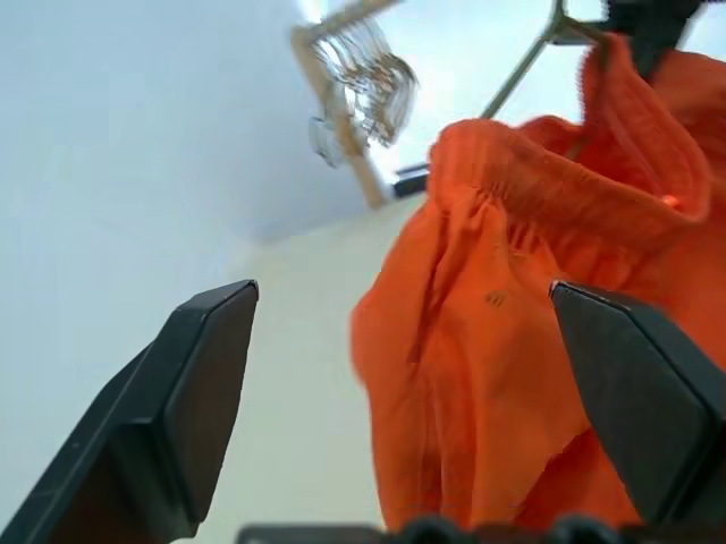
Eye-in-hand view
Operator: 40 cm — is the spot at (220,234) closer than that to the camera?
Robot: nope
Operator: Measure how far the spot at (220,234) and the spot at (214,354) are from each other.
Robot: 76.9 cm
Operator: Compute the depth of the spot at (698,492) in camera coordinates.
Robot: 6.5 cm
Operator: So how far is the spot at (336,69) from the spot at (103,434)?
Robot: 78.6 cm
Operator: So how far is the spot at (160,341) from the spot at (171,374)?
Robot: 0.9 cm
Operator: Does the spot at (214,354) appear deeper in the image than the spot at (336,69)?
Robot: nope
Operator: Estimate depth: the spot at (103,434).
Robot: 6.0 cm
